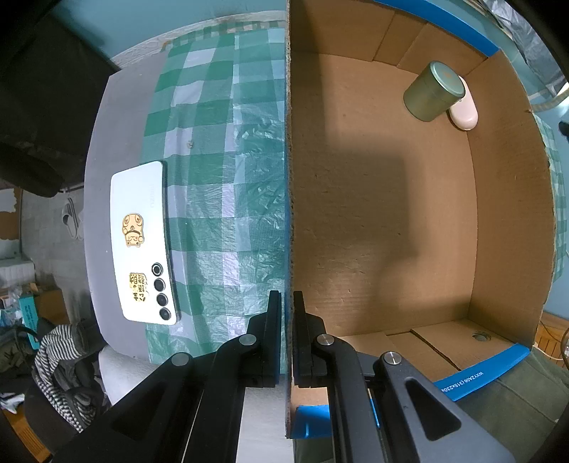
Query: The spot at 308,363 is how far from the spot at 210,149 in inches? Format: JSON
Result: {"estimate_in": 7.1}
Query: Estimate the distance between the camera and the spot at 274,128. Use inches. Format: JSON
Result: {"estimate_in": 6.9}
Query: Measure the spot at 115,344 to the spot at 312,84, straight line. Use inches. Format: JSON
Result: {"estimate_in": 14.6}
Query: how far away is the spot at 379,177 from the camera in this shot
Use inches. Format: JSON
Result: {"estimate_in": 6.9}
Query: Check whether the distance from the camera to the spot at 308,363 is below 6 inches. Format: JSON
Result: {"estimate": true}
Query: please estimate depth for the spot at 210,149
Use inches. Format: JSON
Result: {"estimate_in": 7.0}
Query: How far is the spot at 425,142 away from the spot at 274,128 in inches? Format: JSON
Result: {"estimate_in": 6.0}
